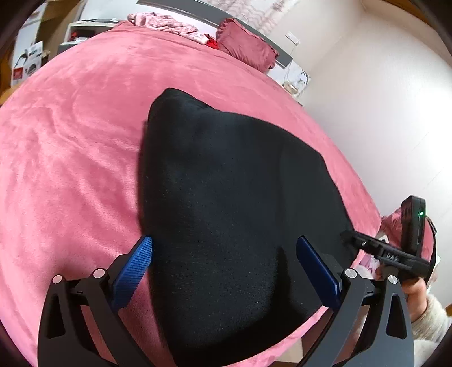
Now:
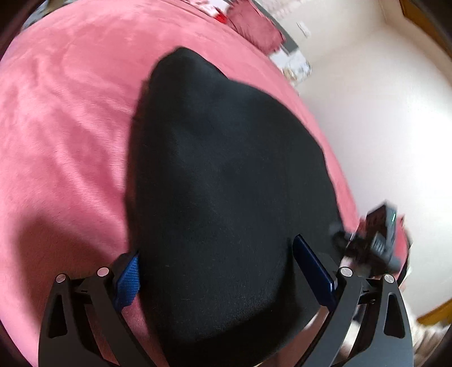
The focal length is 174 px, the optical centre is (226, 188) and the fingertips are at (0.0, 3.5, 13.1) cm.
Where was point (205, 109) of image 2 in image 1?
[189, 142]
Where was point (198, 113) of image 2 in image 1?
[184, 147]
